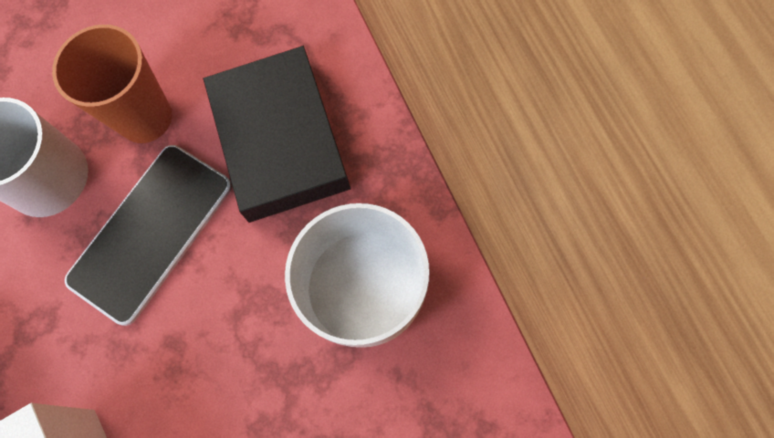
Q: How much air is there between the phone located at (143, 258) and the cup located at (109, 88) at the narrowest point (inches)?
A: 0.6
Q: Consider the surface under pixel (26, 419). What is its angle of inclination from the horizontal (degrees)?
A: 0
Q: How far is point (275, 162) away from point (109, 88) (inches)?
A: 6.7
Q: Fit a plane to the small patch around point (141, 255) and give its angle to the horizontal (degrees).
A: 0
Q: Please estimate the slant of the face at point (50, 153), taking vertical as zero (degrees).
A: 0
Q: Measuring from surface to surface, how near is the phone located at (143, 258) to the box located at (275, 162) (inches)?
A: 0.2
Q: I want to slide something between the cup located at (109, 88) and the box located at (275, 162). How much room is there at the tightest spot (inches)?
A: 1.5
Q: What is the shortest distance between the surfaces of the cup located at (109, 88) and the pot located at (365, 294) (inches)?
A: 6.8
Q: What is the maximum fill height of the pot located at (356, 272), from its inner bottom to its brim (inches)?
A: 2.2
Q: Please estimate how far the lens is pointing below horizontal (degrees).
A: 72
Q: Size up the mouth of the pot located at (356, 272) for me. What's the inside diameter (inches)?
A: 4.1
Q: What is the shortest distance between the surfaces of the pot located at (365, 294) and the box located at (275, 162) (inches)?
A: 1.3
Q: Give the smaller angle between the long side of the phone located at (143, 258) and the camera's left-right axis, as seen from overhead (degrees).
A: 57
